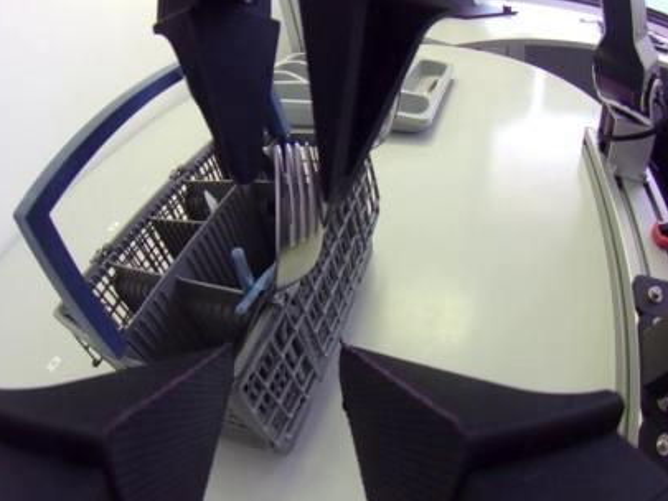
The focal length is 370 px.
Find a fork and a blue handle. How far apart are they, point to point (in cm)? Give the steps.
Fork: at (297, 195), depth ≈ 15.0 cm
Blue handle: at (42, 234), depth ≈ 13.3 cm
Gap in the image plane ≈ 10.8 cm
Depth gap = 15.0 - 13.3 = 1.7 cm
Distance = √(gap in the image plane² + depth gap²) = √(10.8² + 1.7²) = 10.9 cm
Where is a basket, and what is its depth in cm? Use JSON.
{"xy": [155, 300], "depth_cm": 20.7}
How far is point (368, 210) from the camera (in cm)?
29.9
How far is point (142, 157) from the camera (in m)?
0.677
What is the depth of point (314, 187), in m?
0.151
